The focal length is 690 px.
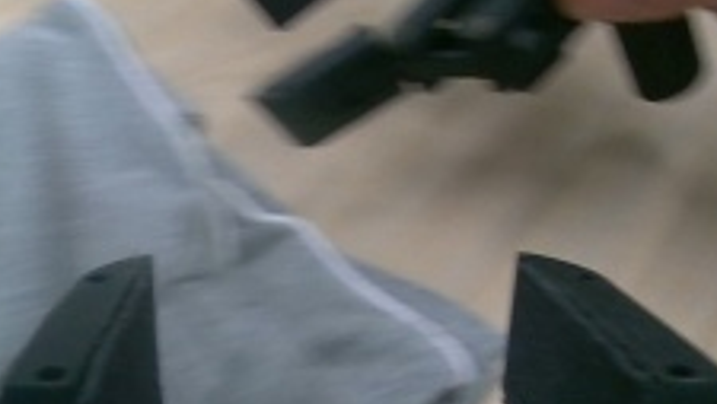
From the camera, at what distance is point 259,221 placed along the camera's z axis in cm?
21.1

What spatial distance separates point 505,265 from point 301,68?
9.1 centimetres

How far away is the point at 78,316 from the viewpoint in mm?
82

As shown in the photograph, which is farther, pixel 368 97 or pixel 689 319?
pixel 689 319

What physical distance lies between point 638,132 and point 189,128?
0.571ft

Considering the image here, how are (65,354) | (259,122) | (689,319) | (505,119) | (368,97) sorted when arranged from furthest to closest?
(505,119)
(259,122)
(689,319)
(368,97)
(65,354)

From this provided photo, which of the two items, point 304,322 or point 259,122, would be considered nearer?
point 304,322

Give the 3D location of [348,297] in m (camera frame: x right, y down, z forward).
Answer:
(-0.003, 0.028, 0.199)

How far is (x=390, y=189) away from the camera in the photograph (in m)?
0.242

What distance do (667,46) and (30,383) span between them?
23.0 cm

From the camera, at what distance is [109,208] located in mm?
207

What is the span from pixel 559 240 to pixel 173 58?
6.16 inches

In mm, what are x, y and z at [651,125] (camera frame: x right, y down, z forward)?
(113, -29, 291)

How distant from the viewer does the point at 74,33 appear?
0.830ft

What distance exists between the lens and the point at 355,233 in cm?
22.5

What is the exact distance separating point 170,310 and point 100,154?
0.209ft

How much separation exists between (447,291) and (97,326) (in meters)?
0.150

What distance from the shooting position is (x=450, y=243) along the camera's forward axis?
0.231 metres

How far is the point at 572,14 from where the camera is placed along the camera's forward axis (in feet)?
0.617

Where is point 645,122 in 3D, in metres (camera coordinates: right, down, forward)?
(0.111, -0.030, 0.293)

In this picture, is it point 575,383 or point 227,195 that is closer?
point 575,383

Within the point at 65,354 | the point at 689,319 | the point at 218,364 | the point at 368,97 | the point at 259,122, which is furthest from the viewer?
the point at 259,122

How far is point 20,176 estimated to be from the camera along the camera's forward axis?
20.7 centimetres
